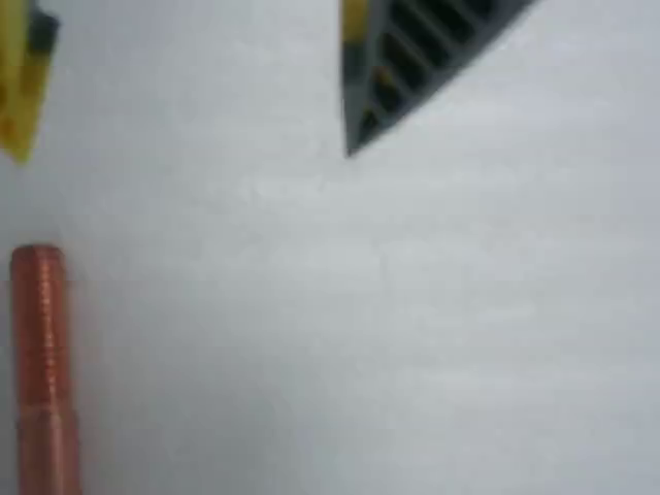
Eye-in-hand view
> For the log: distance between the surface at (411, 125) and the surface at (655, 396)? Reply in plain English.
5.3 inches
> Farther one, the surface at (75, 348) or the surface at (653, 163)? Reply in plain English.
The surface at (75, 348), I'd say.
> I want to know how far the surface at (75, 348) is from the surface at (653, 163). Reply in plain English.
Around 9.7 inches, point to point.
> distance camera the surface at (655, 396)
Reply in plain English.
6.7 inches, roughly.
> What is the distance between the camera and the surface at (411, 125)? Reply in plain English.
Close to 7.2 inches.
